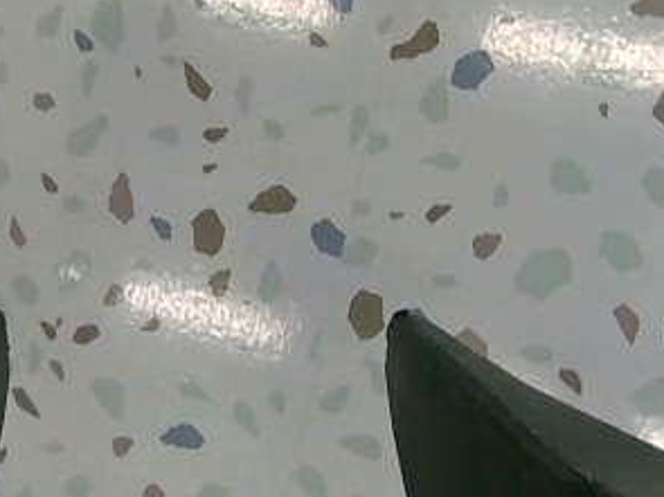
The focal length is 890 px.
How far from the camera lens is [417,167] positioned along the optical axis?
333mm

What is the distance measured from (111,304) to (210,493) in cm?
9.0

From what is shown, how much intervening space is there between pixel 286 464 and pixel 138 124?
151mm

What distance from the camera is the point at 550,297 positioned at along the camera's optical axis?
0.329m

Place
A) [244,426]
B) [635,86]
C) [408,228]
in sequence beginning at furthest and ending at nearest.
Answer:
[244,426] → [408,228] → [635,86]

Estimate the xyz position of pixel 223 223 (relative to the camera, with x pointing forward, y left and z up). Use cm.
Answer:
(35.4, 4.4, 1.0)

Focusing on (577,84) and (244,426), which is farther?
(244,426)

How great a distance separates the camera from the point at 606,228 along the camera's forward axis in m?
0.321

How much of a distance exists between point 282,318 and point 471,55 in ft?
0.402

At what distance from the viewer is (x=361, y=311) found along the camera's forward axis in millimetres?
345

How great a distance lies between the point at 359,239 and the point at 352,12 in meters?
0.085

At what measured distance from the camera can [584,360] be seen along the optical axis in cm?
32.9

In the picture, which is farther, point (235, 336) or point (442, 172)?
point (235, 336)

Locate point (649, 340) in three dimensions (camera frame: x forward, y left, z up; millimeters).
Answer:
(323, -108, -31)

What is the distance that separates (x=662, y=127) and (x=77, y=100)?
22.3 centimetres

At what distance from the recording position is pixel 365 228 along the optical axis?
34.1cm

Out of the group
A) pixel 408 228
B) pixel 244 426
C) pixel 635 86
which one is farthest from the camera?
pixel 244 426

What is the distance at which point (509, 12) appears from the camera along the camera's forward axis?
0.318 m

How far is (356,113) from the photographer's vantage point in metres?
0.335

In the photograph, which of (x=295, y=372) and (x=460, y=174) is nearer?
(x=460, y=174)

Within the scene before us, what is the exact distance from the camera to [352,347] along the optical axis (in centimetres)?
34.9

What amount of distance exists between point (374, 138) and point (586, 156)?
0.241 ft

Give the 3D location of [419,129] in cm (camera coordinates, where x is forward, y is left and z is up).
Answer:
(33.1, -3.1, 4.4)
